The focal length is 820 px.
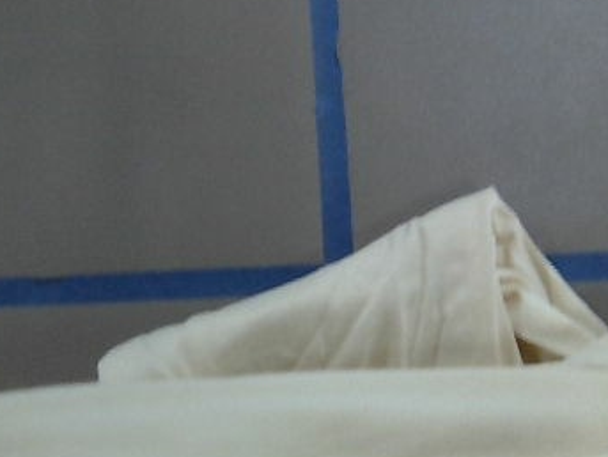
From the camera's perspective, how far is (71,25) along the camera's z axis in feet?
0.996

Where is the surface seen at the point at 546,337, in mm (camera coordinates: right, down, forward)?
(76, 34, 252)

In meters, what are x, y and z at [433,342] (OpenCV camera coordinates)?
(0.040, 0.036, 0.252)

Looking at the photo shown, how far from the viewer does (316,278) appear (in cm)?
26.0

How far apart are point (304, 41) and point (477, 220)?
0.301 feet

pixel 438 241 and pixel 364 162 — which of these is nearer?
pixel 438 241

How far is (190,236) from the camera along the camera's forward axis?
0.278 m

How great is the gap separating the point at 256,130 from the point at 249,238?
3.9 cm

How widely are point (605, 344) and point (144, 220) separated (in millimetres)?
154

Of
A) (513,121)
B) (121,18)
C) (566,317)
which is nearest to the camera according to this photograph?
(566,317)

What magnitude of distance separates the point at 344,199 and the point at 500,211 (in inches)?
2.06

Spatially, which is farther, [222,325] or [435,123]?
[435,123]

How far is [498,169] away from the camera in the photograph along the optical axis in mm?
275

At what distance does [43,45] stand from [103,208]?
0.067m

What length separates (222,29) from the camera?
0.298m

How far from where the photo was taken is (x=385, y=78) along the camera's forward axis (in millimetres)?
288

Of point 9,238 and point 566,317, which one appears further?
point 9,238

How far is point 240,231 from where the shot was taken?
0.277 meters

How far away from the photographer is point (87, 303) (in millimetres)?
274

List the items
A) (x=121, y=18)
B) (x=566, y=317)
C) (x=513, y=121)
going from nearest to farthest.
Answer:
1. (x=566, y=317)
2. (x=513, y=121)
3. (x=121, y=18)

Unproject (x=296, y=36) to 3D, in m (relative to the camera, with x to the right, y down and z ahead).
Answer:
(-0.002, -0.069, 0.295)

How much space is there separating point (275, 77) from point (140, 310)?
93mm

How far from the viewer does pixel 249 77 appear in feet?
0.959
